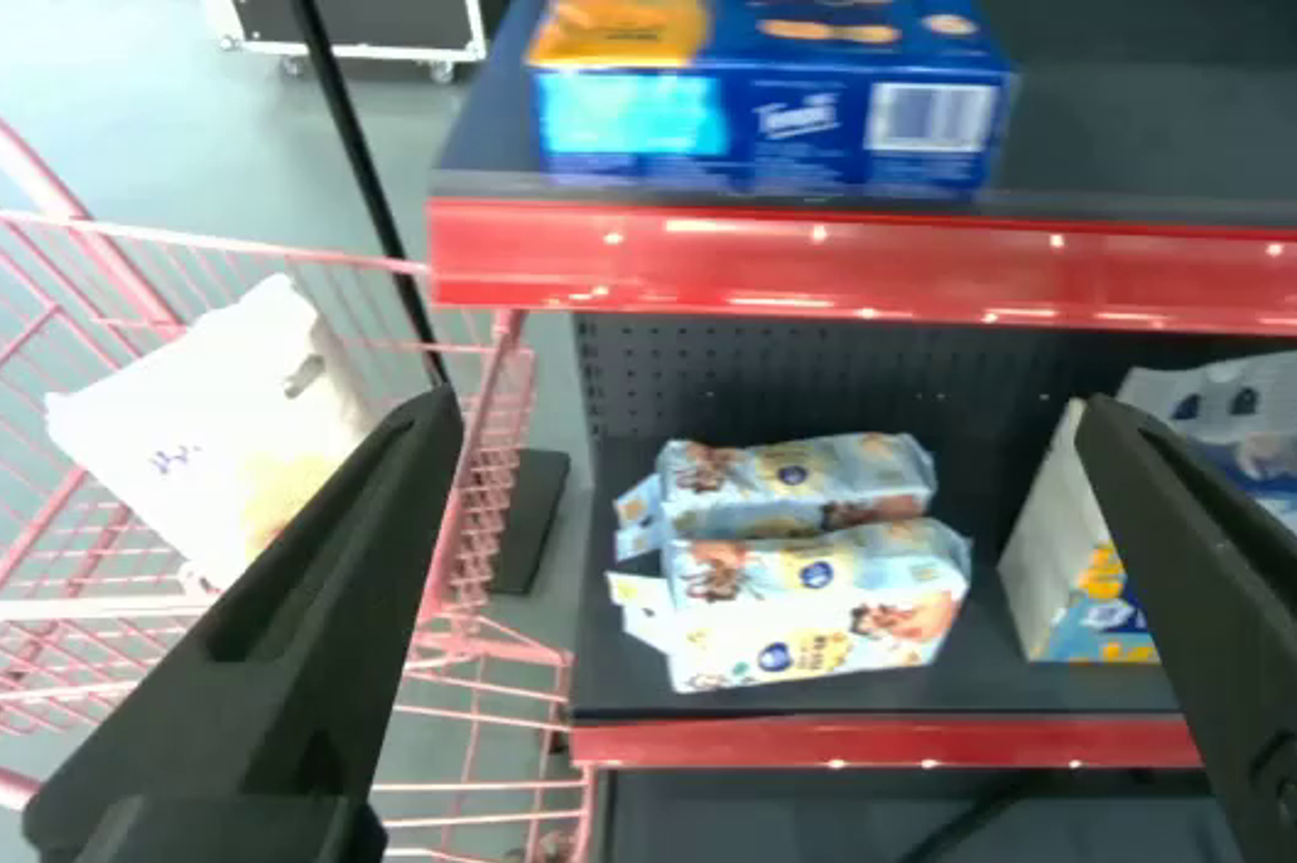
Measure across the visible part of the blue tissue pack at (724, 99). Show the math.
True span ≈ 14.8 cm
Edge pixels: (538, 99), (1006, 99)
Apparent span = 1006 - 538 = 468 px
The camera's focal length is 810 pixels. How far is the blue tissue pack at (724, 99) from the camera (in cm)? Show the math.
Distance = focal length × true span / apparent span = 810 × 14.8 / 468 = 25.6 cm
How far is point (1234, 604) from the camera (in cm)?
9.0
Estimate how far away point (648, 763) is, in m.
0.614
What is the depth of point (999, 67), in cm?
25.1
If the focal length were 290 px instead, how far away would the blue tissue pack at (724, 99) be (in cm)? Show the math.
Distance = focal length × true span / apparent span = 290 × 14.8 / 468 = 9.2 cm
